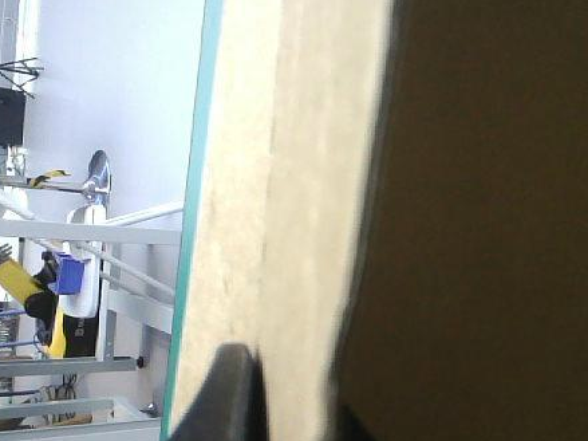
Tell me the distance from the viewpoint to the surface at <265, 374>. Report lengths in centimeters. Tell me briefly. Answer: 10.2 cm.
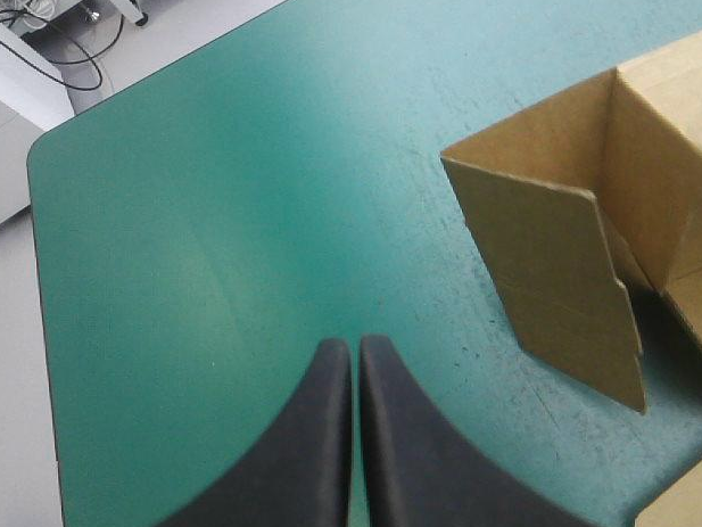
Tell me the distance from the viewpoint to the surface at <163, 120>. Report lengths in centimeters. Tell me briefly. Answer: 59.4 cm.
